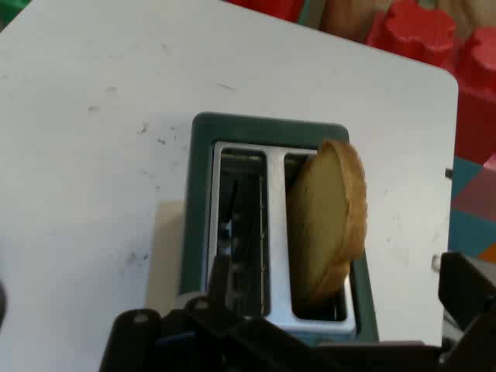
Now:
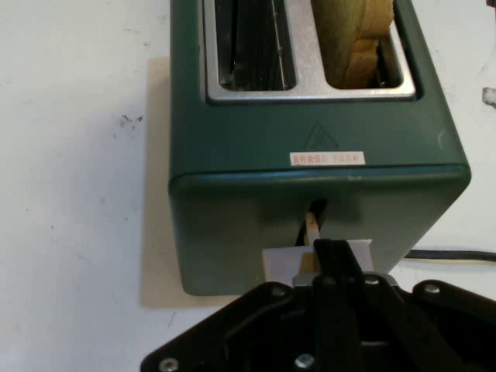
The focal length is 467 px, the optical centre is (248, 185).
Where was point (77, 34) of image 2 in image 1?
[102, 173]
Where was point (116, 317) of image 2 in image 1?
out of view
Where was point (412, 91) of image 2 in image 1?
[353, 326]
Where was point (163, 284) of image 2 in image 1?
out of view
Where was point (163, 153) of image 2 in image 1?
[161, 292]
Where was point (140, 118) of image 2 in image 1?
[146, 257]
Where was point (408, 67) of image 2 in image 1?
[354, 302]
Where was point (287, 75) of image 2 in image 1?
[264, 294]
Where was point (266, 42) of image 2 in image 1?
[255, 239]
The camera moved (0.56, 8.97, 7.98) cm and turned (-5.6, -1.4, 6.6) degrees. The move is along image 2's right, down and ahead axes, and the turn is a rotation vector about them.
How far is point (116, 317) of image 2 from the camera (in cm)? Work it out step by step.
In image 1: out of view, so can't triangulate
Depth by eye ≈ 30.5 cm
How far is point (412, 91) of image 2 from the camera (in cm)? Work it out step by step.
In image 1: (353, 326)
Lens distortion: small
Corrected for the turn = (353, 326) rotated by (5.6, 1.4, -6.6) degrees = (375, 265)
Parallax in y = 265 - 91 = 174 px
Pixels from centre = 265 - 185 = 80 px
Depth = (focal length * move down - pixels from centre * move ahead) / parallax = (467 * 8.97 - 80 * 7.98) / 174 = (4188.99 - 638.4) / 174 = 3550.59 / 174 = 20.4 cm
